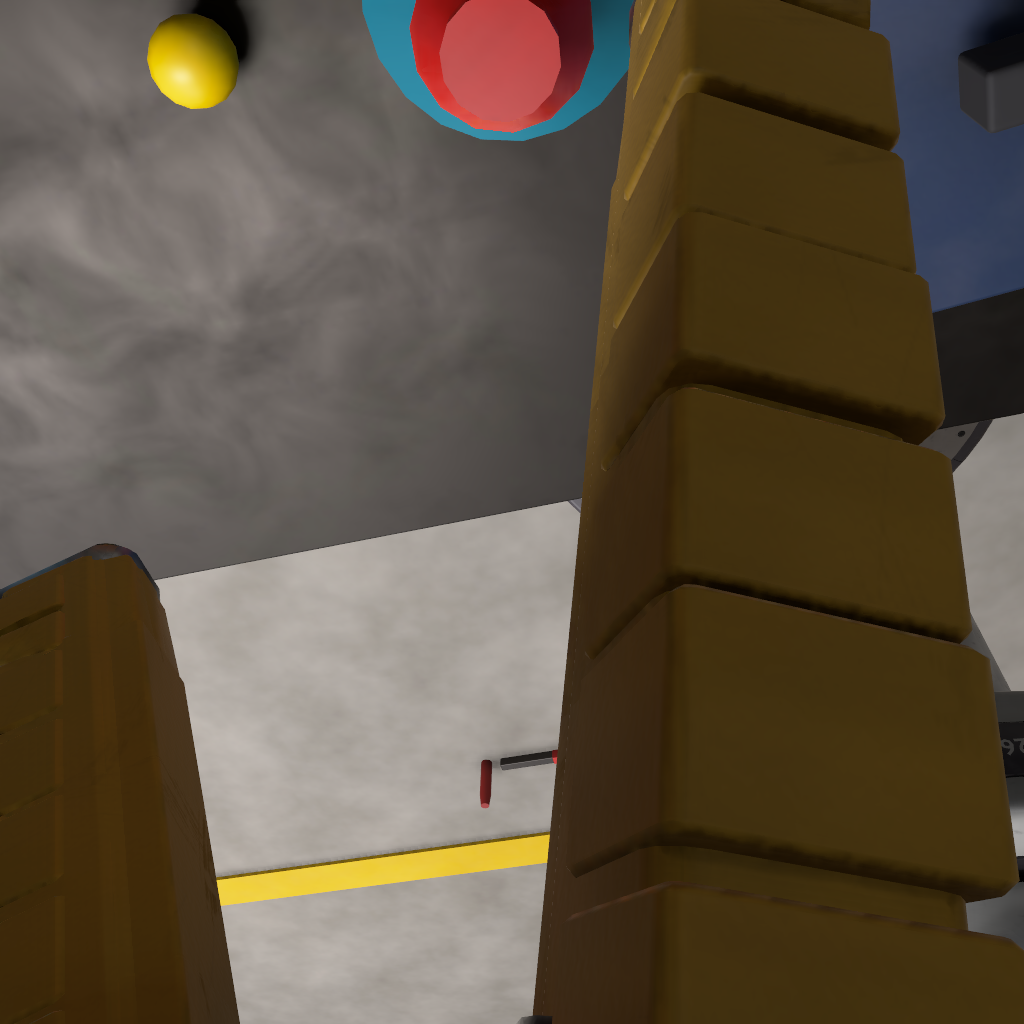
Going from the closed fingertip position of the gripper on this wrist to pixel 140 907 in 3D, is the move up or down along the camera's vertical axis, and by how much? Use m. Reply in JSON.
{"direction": "down", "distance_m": 0.041}

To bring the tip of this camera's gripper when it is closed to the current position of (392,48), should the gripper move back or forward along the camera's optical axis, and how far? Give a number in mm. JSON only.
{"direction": "forward", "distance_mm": 88}

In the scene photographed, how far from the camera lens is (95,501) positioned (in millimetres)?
497

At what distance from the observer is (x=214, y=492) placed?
0.492m

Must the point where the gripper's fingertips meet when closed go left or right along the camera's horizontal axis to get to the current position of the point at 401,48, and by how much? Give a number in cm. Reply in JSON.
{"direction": "left", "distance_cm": 2.8}

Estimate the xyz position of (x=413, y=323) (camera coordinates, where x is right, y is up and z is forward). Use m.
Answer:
(-0.044, 0.084, 0.433)

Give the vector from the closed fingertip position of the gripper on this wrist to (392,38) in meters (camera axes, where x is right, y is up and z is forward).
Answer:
(-0.030, 0.108, 0.086)

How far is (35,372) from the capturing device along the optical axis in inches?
17.75

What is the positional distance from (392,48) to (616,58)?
0.053 meters

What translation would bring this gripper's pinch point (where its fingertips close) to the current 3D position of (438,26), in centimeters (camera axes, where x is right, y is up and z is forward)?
(-1.6, 8.8, 4.0)

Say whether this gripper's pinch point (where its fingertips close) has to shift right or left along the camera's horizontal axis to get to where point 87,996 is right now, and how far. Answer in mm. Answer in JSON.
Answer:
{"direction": "left", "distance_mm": 39}

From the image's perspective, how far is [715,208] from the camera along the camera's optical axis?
0.201 ft

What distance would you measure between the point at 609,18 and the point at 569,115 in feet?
0.084

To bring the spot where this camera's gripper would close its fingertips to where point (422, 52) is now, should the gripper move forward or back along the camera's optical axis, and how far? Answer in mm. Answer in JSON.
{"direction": "forward", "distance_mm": 47}

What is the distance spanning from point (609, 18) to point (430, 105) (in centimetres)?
4.8

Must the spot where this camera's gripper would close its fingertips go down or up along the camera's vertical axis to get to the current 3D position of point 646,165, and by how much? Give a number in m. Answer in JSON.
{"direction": "up", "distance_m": 0.023}

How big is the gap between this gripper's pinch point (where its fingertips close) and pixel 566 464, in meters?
0.340

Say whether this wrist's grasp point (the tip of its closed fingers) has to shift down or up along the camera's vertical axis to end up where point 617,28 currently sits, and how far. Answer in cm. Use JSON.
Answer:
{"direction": "up", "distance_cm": 10.8}

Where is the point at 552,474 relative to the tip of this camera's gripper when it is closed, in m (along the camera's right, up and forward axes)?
(0.018, 0.016, 0.342)

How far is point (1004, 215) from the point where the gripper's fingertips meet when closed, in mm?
268
